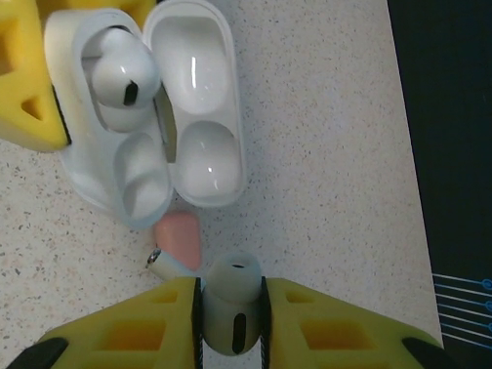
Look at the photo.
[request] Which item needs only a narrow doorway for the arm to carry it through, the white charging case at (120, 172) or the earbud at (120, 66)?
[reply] The earbud
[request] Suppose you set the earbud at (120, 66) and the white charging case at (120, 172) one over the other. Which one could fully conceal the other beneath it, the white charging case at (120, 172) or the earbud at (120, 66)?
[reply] The white charging case
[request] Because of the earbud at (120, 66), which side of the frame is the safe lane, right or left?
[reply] Right
